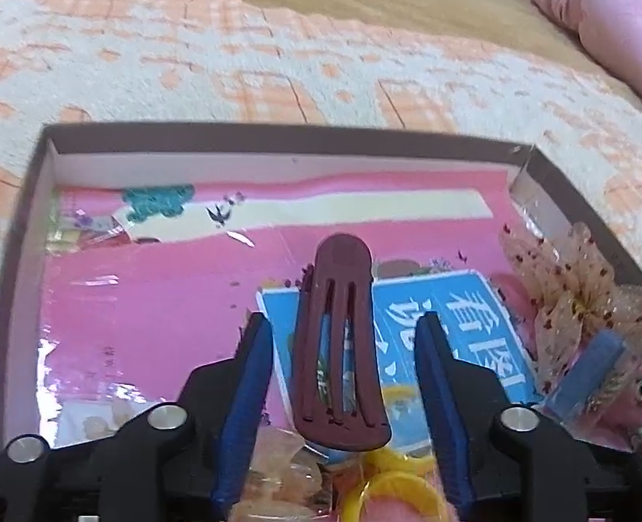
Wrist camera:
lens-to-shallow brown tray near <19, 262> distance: 15.4 centimeters
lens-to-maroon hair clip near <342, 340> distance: 18.2 centimeters
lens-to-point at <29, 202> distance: 16.9 centimeters
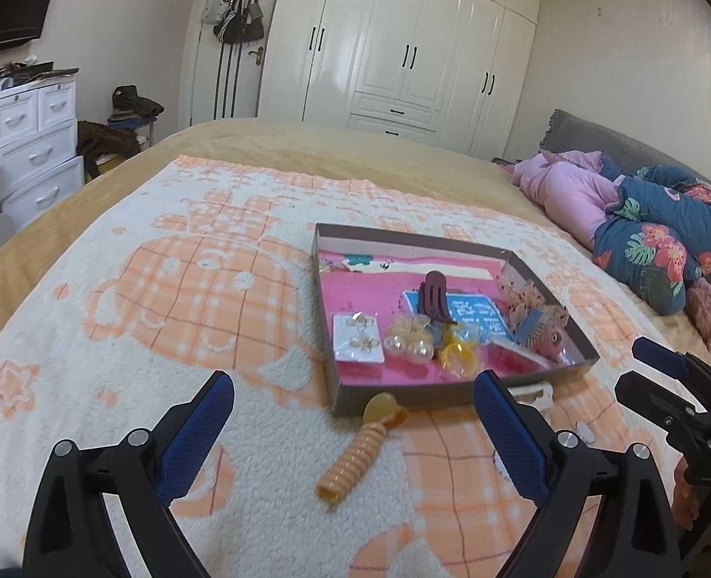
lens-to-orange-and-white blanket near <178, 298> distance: 25.6 centimeters
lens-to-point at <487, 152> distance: 259.6 centimeters
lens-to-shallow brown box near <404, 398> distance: 19.7 centimeters
